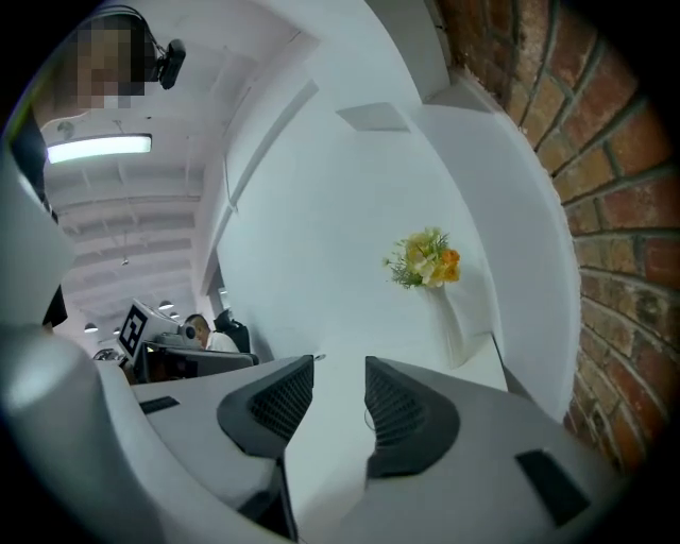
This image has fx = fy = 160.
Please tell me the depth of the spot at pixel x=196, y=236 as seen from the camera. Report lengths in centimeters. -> around 273.5 cm
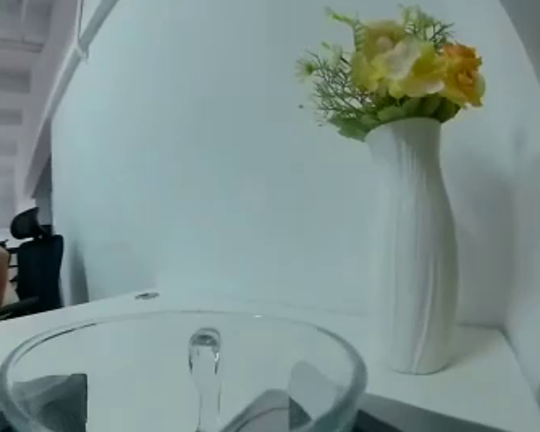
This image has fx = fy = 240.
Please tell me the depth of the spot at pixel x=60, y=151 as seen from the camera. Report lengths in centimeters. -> around 134.6 cm
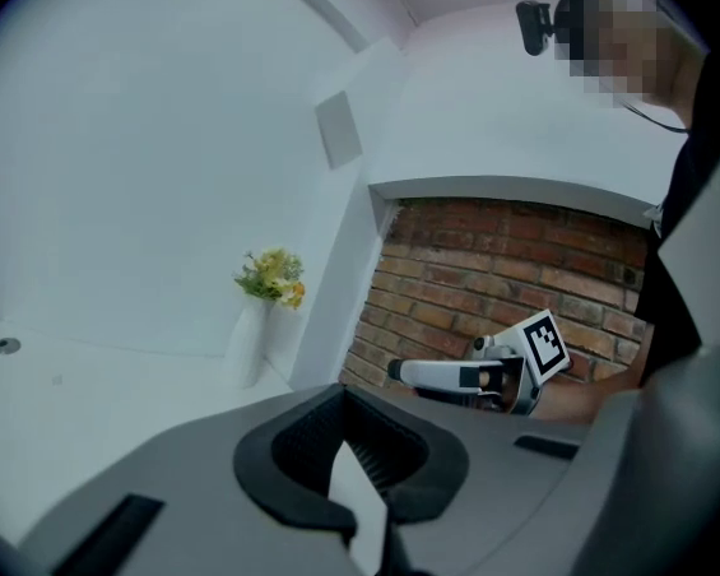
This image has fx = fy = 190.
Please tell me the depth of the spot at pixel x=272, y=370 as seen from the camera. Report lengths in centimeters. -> around 53.1 cm
